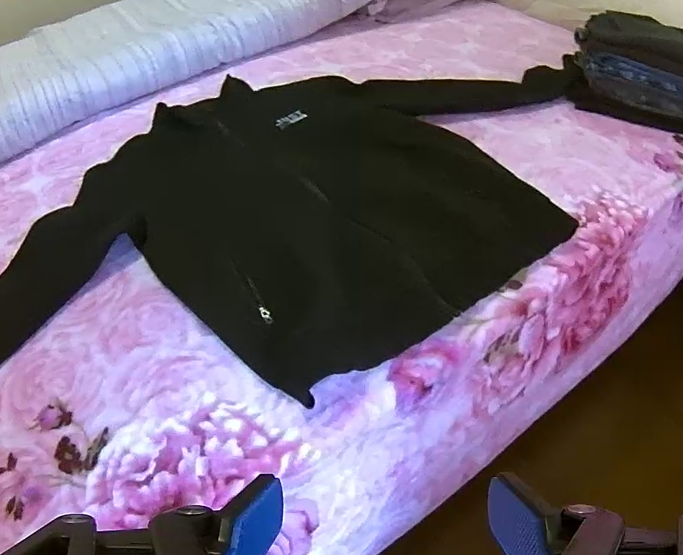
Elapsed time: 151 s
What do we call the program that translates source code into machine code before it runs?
A compiler

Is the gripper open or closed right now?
Open

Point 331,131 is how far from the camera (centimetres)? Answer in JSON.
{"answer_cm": 85.3}

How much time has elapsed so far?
The elapsed time is 151 seconds.

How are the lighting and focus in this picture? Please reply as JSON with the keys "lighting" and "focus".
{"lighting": "bright on the bed, dark on the floor at the lower right", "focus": "fairly clear, slightly soft"}

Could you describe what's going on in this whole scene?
A black zip-up jacket is spread out flat on a bed covered with pink floral bedding. A pale striped rolled or folded cover lies along the back, and a stack of dark folded fabric sits at the upper right. The blue-padded jaws of a gripper show at the bottom edge.

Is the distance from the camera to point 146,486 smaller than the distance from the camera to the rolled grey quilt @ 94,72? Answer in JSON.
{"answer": true}

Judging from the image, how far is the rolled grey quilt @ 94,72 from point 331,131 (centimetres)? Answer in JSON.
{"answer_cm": 48.4}

